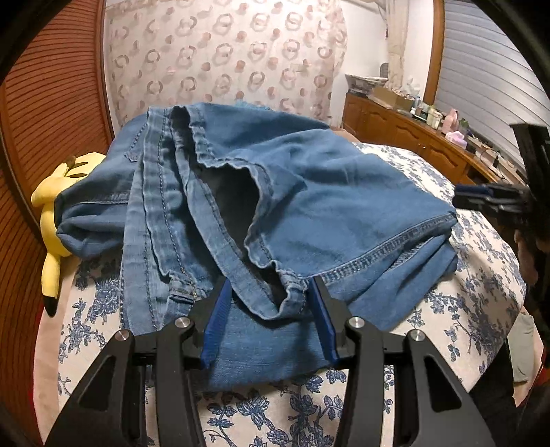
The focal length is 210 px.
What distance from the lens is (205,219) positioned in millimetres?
126

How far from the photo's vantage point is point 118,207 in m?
0.15

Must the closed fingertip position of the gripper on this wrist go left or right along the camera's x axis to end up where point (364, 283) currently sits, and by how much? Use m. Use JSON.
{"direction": "right", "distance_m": 0.062}

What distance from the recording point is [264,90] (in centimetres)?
159.9

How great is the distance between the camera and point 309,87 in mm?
1626

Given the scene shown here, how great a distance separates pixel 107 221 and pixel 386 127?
1.85 meters

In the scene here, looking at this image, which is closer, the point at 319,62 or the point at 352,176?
the point at 352,176

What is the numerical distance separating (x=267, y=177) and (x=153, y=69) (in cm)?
195.4

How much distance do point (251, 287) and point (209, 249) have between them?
0.03 meters

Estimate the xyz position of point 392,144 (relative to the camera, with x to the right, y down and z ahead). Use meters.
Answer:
(0.965, -0.686, 1.365)

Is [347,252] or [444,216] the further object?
[444,216]

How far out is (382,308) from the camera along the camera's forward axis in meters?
0.12

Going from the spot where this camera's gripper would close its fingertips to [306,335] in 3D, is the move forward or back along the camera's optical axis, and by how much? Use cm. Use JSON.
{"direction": "back", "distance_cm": 2.2}

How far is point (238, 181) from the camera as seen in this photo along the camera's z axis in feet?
0.45

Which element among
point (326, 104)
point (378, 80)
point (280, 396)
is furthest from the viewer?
point (326, 104)

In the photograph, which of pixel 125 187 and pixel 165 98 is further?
pixel 165 98

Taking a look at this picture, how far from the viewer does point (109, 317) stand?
12.4 centimetres

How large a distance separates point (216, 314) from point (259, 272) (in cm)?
4.2

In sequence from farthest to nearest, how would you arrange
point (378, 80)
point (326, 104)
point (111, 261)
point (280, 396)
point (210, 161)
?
point (326, 104) > point (378, 80) > point (111, 261) > point (210, 161) > point (280, 396)

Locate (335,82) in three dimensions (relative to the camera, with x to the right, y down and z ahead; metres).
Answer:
(0.650, -1.464, 1.632)

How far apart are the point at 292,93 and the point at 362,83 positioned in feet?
2.25

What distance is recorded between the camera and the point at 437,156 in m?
0.98

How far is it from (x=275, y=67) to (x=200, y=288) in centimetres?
199.8

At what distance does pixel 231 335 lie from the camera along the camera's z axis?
0.325 feet

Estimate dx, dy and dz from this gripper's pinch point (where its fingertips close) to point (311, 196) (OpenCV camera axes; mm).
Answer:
(31, -60, 21)

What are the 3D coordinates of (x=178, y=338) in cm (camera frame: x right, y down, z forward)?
(-3.2, 3.7, 6.3)

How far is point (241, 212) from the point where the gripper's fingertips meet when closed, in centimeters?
5.0
